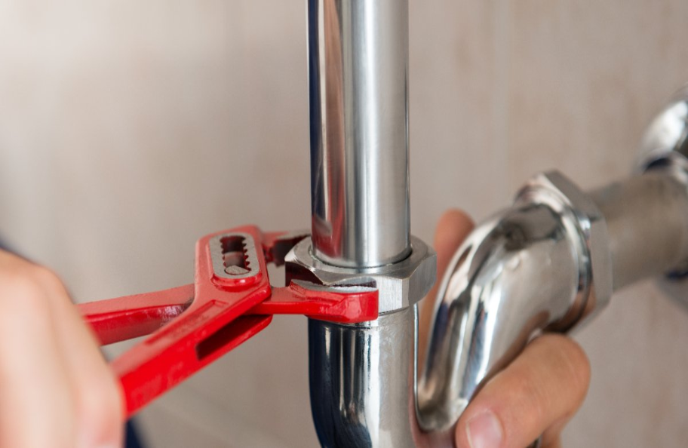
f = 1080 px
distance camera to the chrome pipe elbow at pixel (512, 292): 38.1 cm
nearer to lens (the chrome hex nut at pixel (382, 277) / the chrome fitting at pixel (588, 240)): The chrome hex nut
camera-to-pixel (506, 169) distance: 55.0 cm
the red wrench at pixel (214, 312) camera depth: 30.1 cm
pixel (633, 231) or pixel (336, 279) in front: Pixel (336, 279)
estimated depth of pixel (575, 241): 39.7 cm
